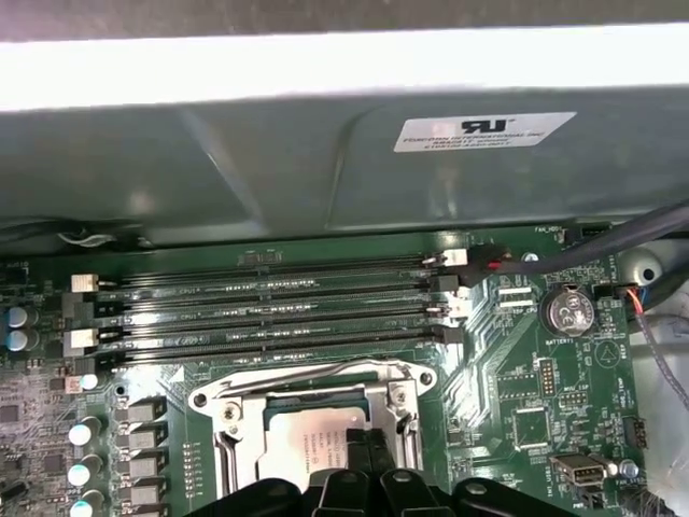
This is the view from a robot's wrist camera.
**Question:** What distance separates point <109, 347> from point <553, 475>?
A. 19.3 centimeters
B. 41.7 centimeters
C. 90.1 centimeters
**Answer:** A. 19.3 centimeters

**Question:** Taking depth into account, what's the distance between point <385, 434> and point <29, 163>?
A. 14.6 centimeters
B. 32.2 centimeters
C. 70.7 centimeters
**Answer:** A. 14.6 centimeters

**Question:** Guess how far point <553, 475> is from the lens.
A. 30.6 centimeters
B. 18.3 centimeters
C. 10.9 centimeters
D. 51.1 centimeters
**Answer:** B. 18.3 centimeters

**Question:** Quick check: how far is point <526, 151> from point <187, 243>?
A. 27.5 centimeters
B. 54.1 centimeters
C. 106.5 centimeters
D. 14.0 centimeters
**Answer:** D. 14.0 centimeters

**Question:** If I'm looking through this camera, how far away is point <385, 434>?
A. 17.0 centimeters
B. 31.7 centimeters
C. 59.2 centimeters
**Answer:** A. 17.0 centimeters

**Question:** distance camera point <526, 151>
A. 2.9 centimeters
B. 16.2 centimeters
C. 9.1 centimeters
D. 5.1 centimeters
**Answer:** C. 9.1 centimeters

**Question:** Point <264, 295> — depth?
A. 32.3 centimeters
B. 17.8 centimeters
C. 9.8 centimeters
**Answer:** B. 17.8 centimeters

